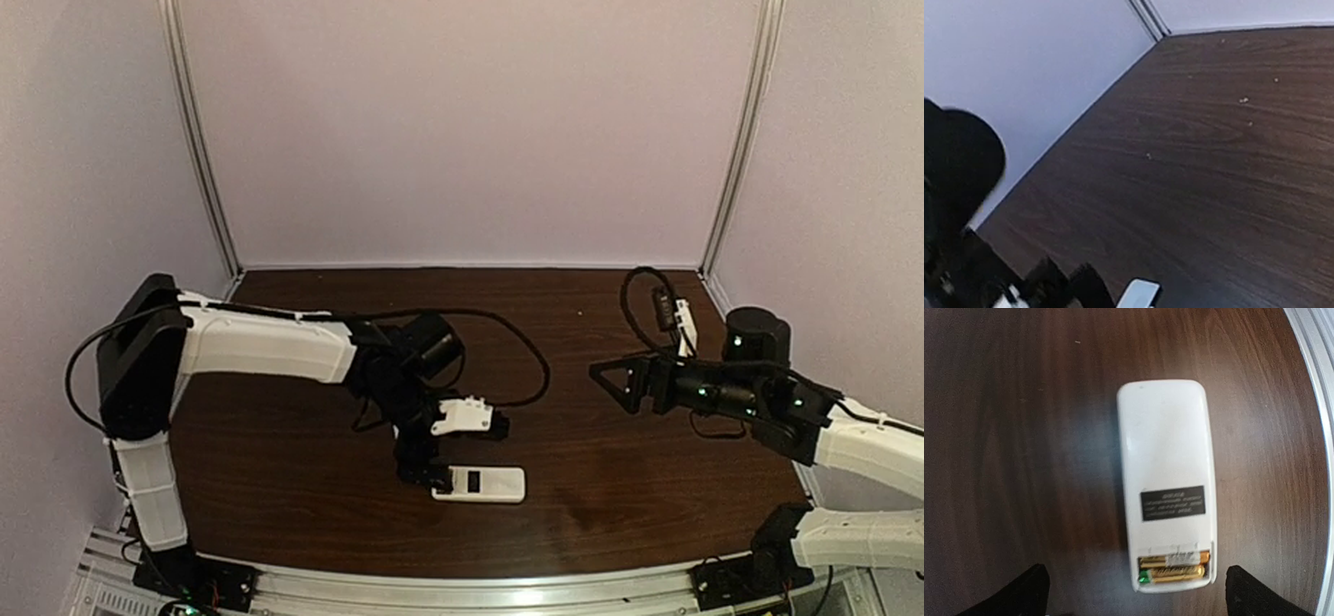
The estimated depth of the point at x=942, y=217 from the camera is 24 centimetres.
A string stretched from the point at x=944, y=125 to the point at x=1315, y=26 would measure 55 centimetres.
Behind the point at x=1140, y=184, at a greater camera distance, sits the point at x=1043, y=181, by 17 centimetres.
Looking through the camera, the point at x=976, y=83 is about 79 centimetres away.
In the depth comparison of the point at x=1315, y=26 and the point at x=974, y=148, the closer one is the point at x=974, y=148.
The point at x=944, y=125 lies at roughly 24 centimetres from the camera.
